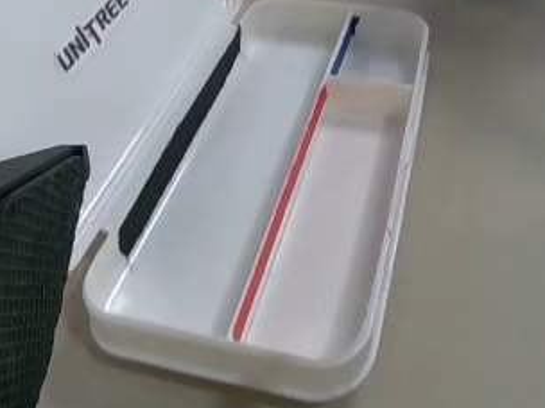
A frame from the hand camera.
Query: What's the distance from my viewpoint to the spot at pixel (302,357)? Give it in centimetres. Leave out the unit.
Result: 19.6
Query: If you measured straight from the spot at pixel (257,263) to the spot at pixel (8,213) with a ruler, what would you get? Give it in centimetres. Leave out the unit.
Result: 16.0
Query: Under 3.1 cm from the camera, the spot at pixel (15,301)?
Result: No
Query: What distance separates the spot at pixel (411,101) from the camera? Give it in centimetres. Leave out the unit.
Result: 28.2
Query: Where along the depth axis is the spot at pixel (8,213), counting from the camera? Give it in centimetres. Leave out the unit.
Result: 7.6
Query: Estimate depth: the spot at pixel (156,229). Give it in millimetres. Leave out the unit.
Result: 246
